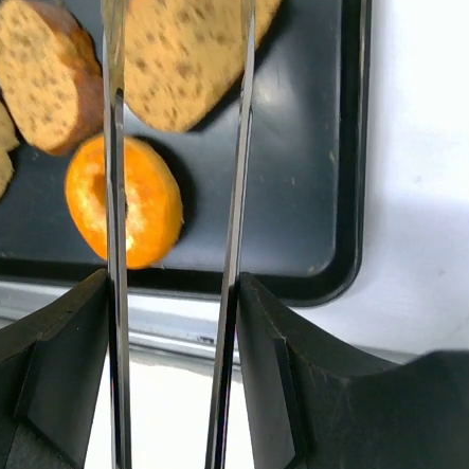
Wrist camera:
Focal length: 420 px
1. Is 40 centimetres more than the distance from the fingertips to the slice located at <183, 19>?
Yes.
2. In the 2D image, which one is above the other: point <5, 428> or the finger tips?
The finger tips.
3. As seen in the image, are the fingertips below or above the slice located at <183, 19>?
Below.
